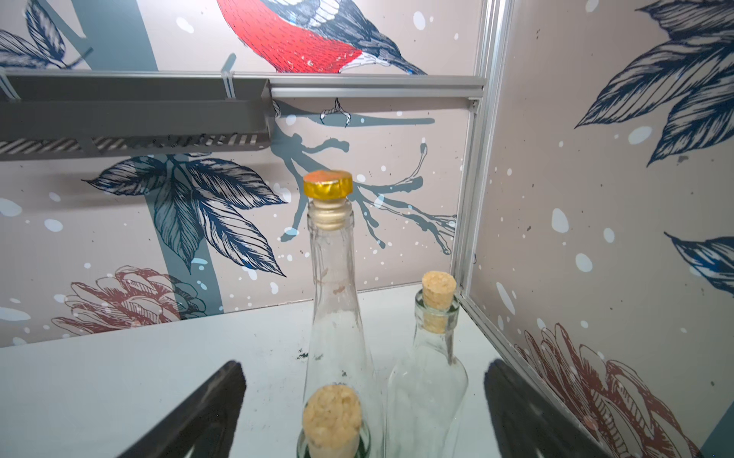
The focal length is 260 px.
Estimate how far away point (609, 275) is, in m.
0.316
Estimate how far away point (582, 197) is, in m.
0.339
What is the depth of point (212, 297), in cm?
56.5
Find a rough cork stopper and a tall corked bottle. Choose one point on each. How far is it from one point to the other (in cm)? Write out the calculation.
Rough cork stopper: pixel (439, 283), depth ≈ 17.1 cm
Tall corked bottle: pixel (429, 382), depth ≈ 18.7 cm
Difference across the image ≈ 7.0 cm
Depth difference = 18.7 - 17.1 = 1.6 cm
Total distance = √(difference across the image² + depth difference²) = √(7.0² + 1.6²) = 7.2 cm
